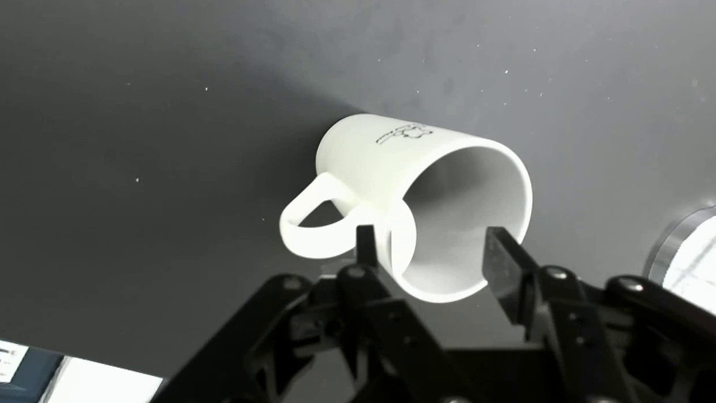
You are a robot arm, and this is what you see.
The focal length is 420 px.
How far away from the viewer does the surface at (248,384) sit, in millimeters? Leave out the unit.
84
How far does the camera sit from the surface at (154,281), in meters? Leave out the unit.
0.283
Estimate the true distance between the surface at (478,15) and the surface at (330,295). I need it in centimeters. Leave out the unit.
27.1
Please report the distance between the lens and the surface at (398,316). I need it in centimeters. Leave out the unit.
9.7
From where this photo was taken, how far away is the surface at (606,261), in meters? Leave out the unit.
0.487
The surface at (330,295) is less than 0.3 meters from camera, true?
Yes
